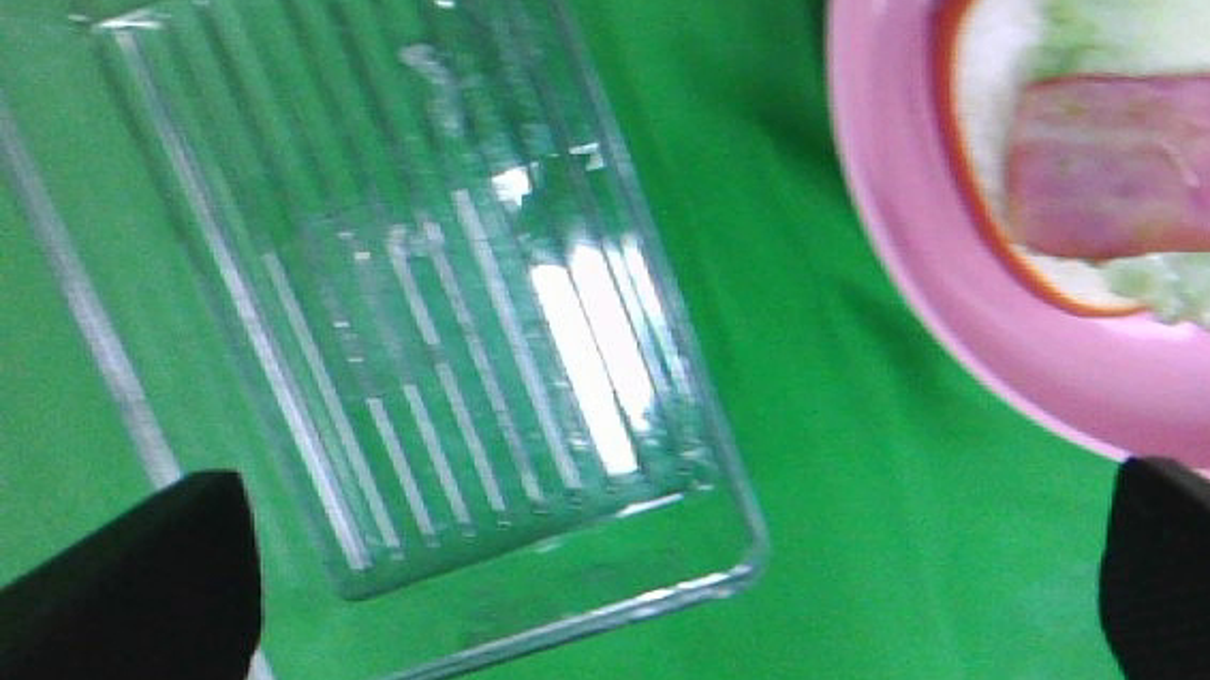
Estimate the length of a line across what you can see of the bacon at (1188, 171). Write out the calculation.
Physical size ≈ 4.2 cm
Opposite edges: (1184, 76), (1192, 249)
Size in pixels = √((1192 − 1184)² + (249 − 76)²) = 173 px
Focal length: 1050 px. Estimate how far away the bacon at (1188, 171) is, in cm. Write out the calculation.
Depth = focal length × physical size ÷ size in pixels = 1050 × 4.2 ÷ 173 = 25.5 cm
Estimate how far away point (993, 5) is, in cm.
26.0
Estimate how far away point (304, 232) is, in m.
0.29
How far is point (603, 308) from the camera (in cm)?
29.5
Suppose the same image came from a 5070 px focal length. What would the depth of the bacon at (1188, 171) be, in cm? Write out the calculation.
Depth = focal length × physical size ÷ size in pixels = 5070 × 4.2 ÷ 173 = 123.1 cm
